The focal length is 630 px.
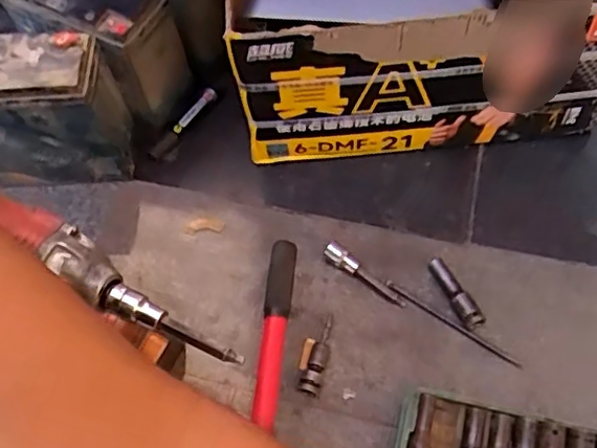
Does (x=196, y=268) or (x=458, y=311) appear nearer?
(x=458, y=311)

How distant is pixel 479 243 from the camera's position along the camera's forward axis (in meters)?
0.686

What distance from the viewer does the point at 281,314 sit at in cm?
53.5

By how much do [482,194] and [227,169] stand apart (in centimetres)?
30.1

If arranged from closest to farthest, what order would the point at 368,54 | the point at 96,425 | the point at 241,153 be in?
the point at 96,425 → the point at 368,54 → the point at 241,153

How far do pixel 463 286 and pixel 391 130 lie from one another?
0.186 m

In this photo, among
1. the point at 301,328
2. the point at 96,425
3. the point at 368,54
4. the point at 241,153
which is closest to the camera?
the point at 96,425

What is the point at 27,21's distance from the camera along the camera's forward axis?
2.218ft

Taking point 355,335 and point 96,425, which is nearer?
point 96,425

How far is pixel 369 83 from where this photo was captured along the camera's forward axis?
0.623m

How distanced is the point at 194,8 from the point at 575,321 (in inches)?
19.99

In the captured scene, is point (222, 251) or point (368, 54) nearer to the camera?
point (368, 54)

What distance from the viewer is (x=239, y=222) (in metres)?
0.703

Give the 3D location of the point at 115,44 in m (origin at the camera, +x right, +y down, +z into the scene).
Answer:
(-0.182, -0.178, 0.628)

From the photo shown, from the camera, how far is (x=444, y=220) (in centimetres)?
69.2

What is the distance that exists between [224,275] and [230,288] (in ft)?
0.057

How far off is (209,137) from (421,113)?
10.17 inches

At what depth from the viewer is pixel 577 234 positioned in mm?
682

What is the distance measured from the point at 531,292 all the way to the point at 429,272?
0.104m

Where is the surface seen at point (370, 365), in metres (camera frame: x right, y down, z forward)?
(0.071, 0.141, 0.626)

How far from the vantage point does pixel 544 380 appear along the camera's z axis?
60.8 cm

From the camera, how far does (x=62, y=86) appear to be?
23.51 inches

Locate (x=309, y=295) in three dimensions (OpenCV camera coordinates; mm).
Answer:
(11, 75, 661)
